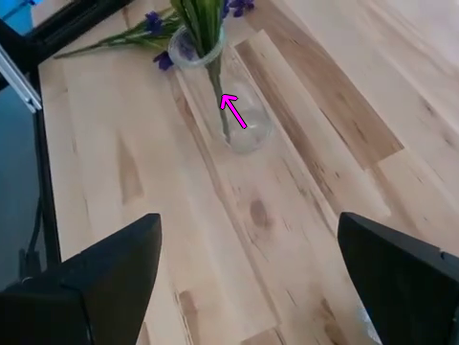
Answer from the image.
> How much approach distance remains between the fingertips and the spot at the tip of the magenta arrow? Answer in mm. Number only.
199
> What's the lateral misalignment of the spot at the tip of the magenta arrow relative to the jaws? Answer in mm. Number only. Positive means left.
10
